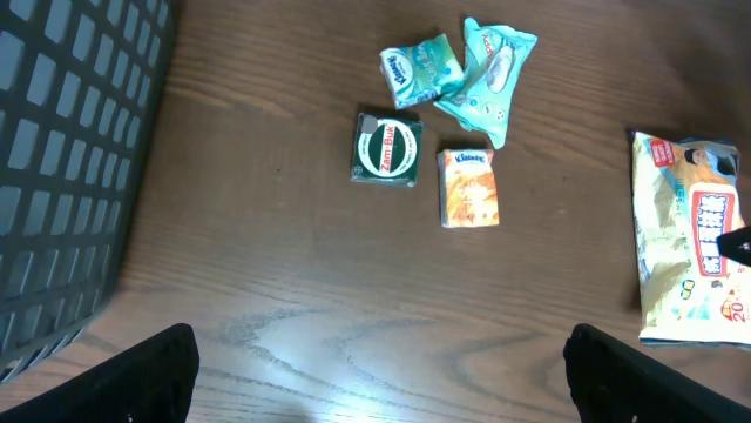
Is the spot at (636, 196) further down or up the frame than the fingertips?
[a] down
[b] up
b
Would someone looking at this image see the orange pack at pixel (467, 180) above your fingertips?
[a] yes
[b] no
a
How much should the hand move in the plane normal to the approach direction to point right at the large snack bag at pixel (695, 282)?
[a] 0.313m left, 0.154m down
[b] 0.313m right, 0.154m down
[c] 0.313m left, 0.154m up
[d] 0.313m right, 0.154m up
b
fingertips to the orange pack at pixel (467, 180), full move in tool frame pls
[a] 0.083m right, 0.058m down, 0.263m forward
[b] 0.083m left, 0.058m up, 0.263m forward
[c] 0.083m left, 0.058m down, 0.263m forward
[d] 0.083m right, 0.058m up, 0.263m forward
a
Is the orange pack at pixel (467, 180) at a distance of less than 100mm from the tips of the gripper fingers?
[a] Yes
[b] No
b
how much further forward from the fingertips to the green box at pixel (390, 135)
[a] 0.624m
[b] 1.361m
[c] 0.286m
c
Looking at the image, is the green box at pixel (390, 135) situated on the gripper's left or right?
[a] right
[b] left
a
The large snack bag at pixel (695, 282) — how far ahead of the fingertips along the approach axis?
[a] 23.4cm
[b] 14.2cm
a
